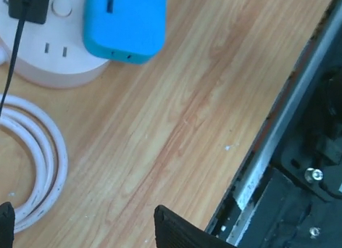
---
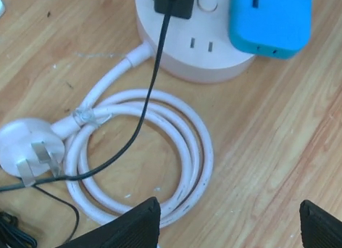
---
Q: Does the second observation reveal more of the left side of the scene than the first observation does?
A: Yes.
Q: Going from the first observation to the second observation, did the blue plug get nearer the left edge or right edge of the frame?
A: Right edge.
